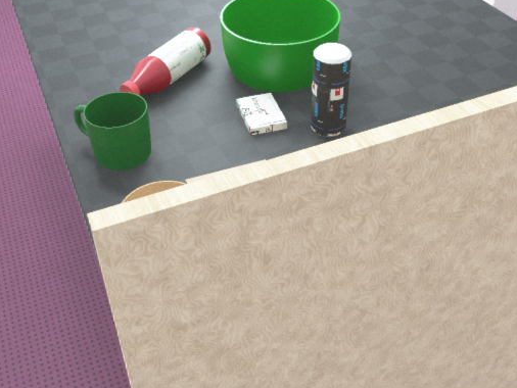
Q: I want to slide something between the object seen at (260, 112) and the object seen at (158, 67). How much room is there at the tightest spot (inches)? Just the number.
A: 4.5
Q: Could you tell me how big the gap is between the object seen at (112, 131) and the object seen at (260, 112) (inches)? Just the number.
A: 5.8
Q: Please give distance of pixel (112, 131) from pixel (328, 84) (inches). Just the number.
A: 12.0
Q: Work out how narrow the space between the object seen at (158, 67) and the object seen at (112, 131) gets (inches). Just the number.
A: 2.4
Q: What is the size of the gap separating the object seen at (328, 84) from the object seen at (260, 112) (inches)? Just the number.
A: 1.4
